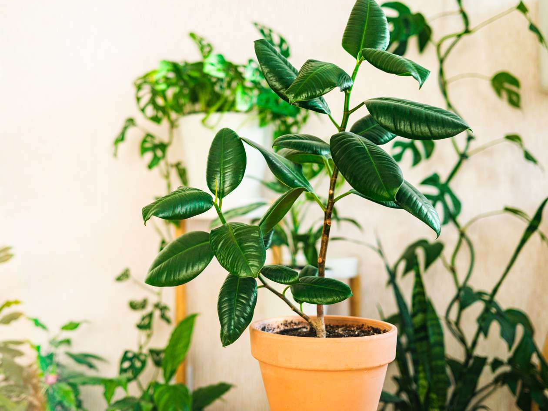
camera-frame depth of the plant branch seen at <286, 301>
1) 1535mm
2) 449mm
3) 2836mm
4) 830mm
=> 4) 830mm
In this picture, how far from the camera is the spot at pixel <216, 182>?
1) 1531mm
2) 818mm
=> 2) 818mm
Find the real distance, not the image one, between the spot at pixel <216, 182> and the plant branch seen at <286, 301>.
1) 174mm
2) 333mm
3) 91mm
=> 1) 174mm
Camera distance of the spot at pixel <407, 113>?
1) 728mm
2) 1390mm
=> 1) 728mm
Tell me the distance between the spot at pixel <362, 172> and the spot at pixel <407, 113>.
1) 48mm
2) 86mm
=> 2) 86mm
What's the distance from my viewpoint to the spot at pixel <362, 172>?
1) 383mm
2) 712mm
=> 2) 712mm
